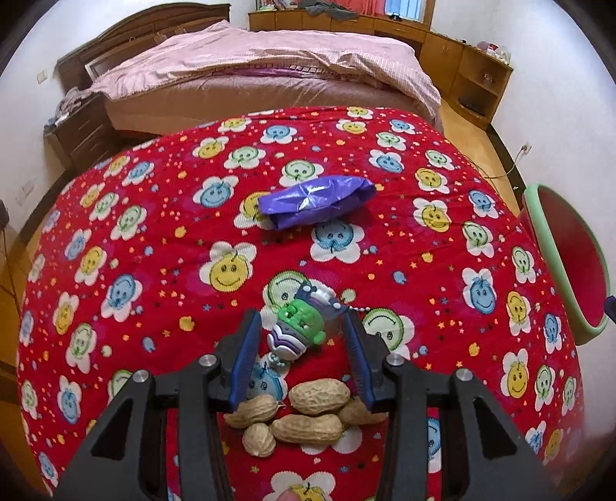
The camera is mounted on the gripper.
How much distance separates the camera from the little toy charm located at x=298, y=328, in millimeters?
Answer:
It's roughly 109 millimeters from the lens.
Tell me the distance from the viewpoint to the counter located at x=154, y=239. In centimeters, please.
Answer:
Around 15.5 centimeters.
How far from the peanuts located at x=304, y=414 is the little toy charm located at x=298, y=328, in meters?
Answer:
I get 0.044 meters.
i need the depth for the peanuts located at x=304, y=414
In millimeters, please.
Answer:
Its depth is about 95 millimeters.
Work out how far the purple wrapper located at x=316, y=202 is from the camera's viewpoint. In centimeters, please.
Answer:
15.0 centimeters or so.
